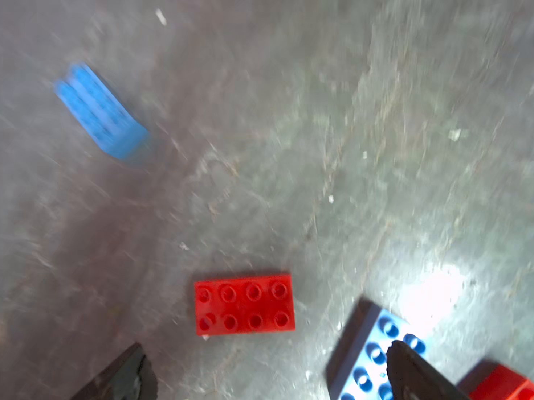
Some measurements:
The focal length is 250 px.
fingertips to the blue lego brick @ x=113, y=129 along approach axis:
12.3 cm.
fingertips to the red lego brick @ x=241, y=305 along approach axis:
5.2 cm.
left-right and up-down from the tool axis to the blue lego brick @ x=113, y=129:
11.1 cm left, 6.0 cm up.
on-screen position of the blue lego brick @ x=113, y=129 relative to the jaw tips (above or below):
Above.
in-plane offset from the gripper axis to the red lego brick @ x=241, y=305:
1.6 cm left, 3.0 cm down.
